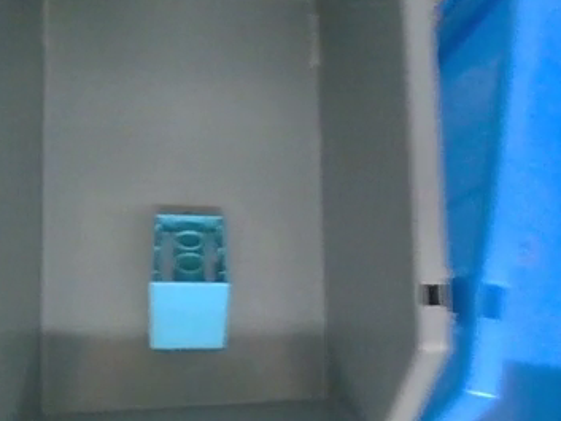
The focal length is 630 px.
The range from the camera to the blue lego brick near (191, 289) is 25.7 cm.
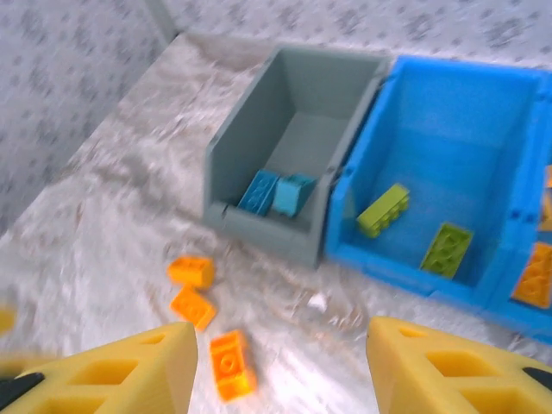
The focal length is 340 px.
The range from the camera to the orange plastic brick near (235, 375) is 32.8 cm.
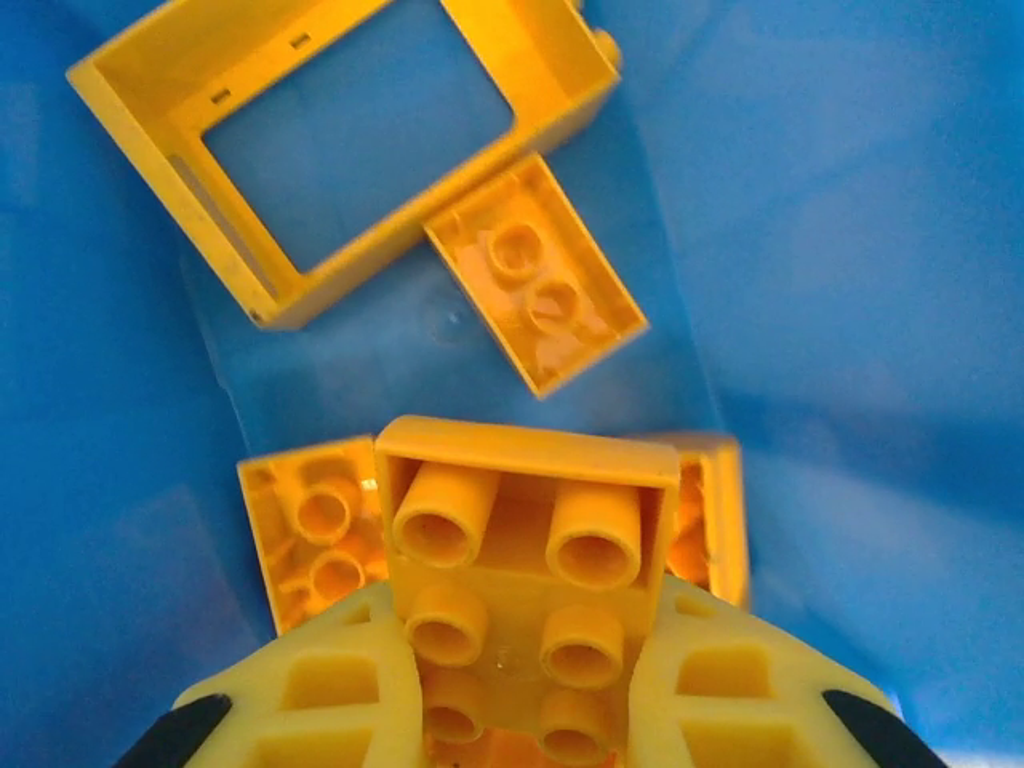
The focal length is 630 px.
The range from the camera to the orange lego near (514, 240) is 14.7 cm.
